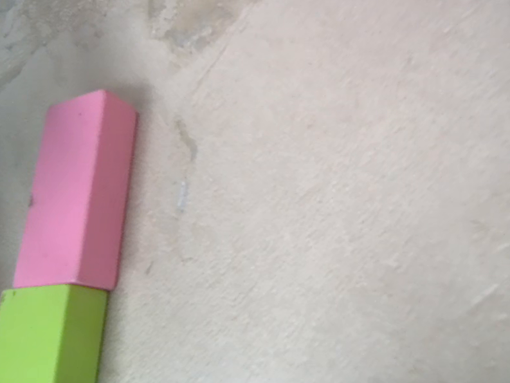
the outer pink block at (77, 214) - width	3 cm
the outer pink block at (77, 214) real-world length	6 cm
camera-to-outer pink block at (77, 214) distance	13 cm
